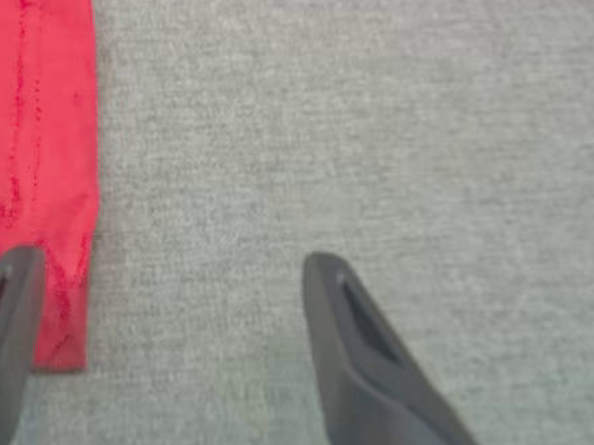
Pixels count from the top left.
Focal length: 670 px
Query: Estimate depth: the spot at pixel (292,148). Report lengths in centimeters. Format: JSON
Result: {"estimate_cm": 13.9}
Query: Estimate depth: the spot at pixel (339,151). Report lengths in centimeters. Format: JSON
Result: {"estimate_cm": 14.1}
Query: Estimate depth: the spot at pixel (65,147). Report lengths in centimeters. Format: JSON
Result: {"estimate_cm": 12.7}
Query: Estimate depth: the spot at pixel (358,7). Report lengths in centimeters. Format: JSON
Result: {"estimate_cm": 16.3}
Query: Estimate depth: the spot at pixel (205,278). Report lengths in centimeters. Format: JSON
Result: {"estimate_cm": 12.2}
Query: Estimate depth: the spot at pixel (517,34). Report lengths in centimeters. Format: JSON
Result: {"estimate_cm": 16.6}
